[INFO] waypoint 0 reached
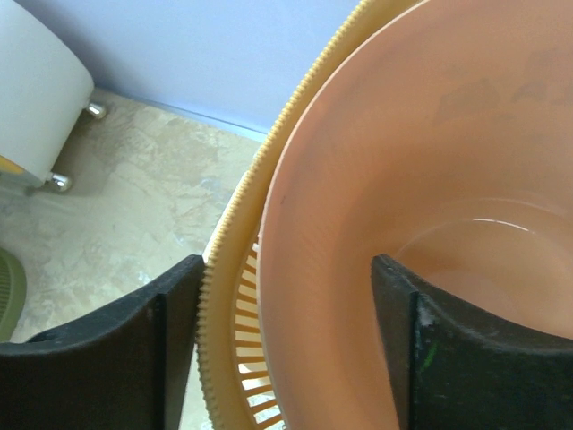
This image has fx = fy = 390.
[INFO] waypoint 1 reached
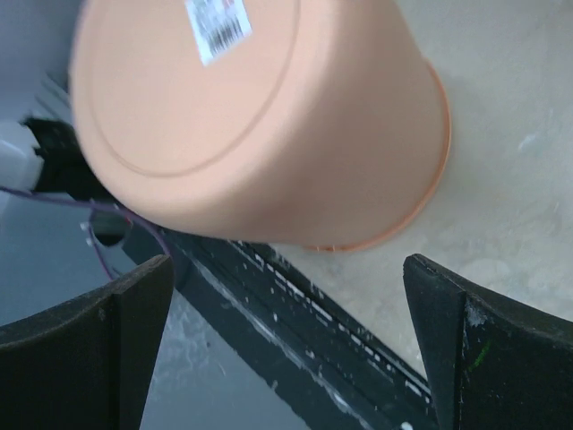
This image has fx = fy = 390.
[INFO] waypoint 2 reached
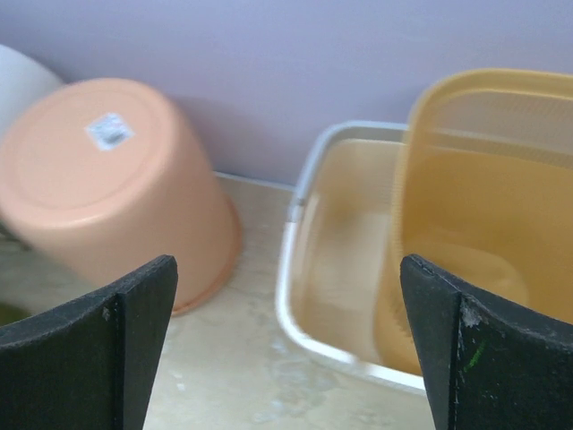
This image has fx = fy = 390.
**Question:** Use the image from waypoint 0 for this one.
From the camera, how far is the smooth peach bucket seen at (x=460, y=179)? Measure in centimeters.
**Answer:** 20.1

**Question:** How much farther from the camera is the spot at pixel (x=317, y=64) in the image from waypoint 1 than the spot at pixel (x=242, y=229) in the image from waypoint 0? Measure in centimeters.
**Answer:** 2.5

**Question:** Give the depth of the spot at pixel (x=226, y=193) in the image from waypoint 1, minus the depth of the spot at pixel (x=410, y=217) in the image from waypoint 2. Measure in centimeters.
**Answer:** -30.7

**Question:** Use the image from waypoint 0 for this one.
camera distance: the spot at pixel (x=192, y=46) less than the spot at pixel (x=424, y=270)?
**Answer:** no

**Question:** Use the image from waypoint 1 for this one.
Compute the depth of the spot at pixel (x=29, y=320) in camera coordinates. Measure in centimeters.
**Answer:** 8.3

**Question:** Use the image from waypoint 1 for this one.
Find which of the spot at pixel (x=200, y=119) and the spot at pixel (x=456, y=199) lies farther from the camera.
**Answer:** spot at pixel (x=456, y=199)

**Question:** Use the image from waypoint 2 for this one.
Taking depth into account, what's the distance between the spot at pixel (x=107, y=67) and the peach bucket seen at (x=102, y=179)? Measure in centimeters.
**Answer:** 24.3

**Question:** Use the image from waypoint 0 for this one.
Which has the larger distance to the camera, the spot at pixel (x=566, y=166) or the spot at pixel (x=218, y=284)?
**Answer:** spot at pixel (x=566, y=166)

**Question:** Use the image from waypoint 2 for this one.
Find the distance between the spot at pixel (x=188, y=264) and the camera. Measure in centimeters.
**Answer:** 47.1

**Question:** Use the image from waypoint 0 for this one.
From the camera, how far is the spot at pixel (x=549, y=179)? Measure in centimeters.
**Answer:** 18.9

